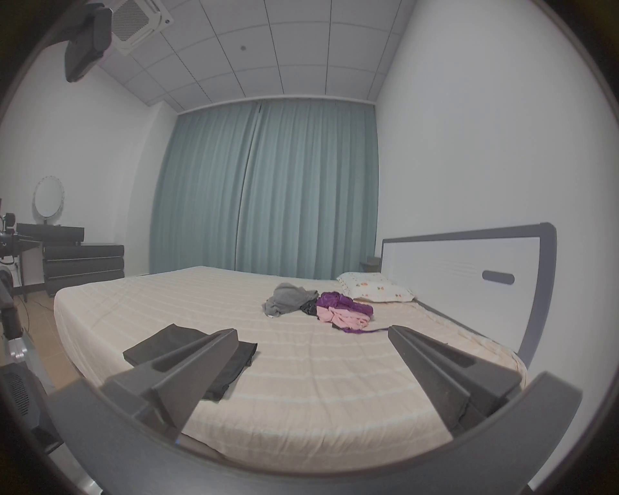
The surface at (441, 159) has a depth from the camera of 77.9 centimeters.
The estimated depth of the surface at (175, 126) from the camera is 201.9 centimeters.
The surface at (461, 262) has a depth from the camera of 62.1 centimeters.
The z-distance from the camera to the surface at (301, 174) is 195.7 centimeters.
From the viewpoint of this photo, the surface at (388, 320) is 71.0 centimeters away.
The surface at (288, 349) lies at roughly 48.0 centimeters from the camera.
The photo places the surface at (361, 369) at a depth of 39.2 centimeters.
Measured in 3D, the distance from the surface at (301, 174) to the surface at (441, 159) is 152.4 centimeters.
